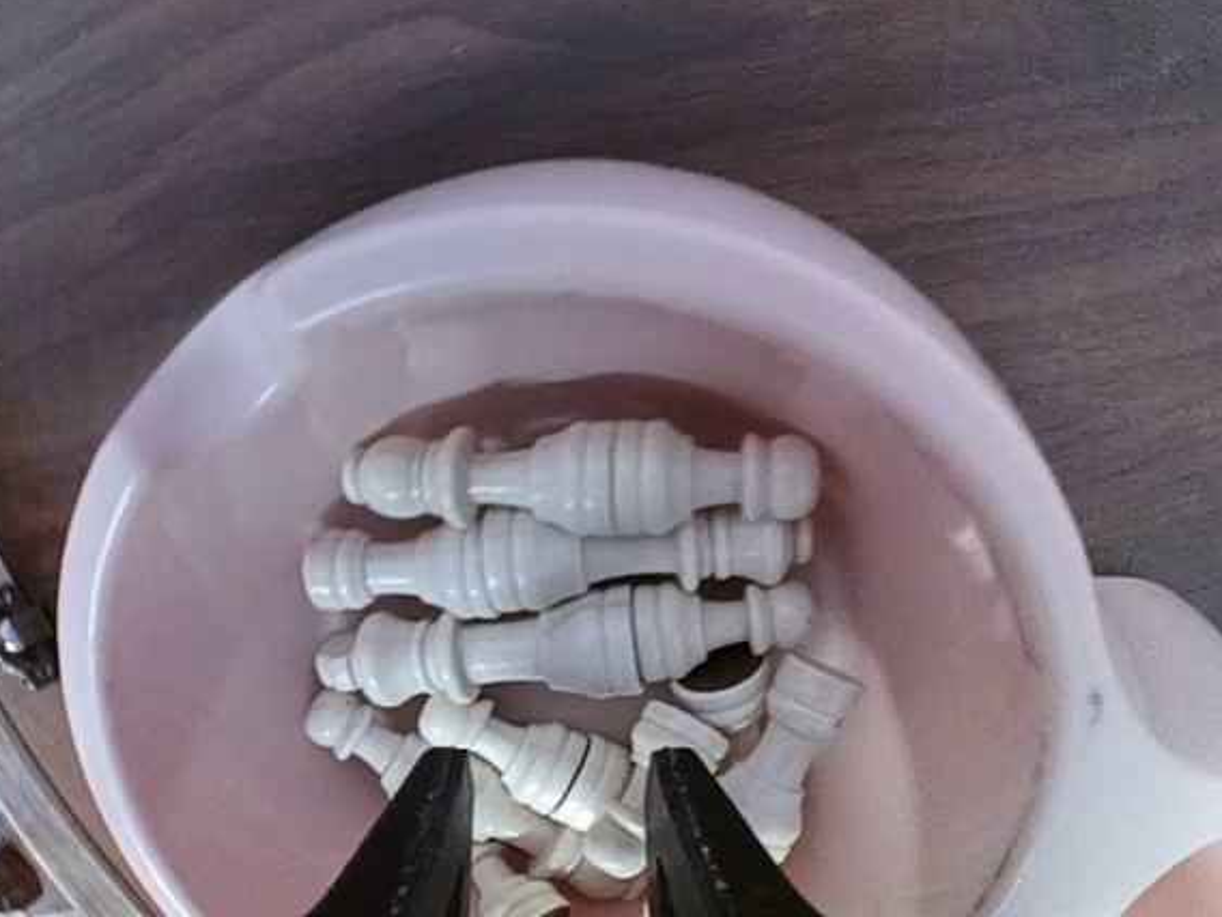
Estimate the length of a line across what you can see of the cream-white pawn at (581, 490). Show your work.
Real span ≈ 1.6 cm
Edges: (581, 422), (581, 534)
Span in the image = 534 - 422 = 112 px
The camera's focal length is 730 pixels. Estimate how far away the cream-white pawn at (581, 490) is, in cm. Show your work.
Depth = focal length * real span / span in the image = 730 * 1.6 / 112 = 10.4 cm
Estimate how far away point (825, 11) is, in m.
0.108
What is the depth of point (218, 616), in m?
0.099
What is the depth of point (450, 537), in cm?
10.8
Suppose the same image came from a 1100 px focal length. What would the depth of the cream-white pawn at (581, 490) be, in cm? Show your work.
Depth = focal length * real span / span in the image = 1100 * 1.6 / 112 = 15.7 cm
